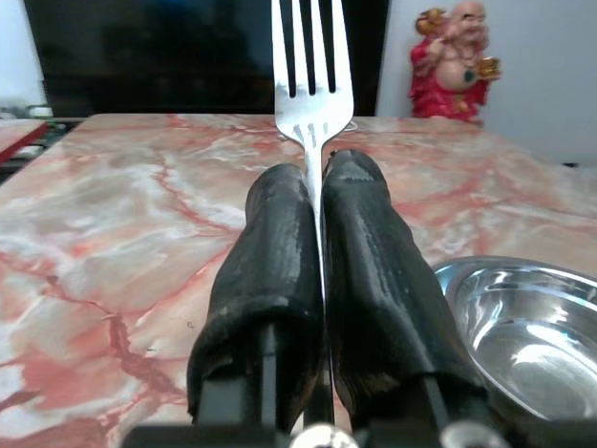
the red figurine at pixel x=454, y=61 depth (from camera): 131.4 centimeters
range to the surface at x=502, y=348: 26.6 centimeters
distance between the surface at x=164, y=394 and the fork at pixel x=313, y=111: 20.7 centimeters
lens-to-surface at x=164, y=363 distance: 25.8 centimeters
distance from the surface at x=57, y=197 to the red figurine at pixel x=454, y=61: 129.8 centimeters
